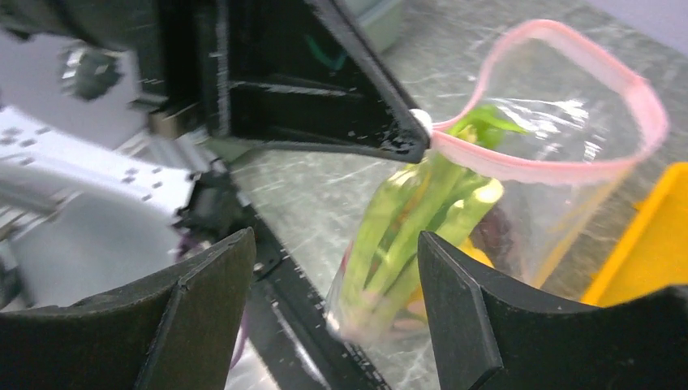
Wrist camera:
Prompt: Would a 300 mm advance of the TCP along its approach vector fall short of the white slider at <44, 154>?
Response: no

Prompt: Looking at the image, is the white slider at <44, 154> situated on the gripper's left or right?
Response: left

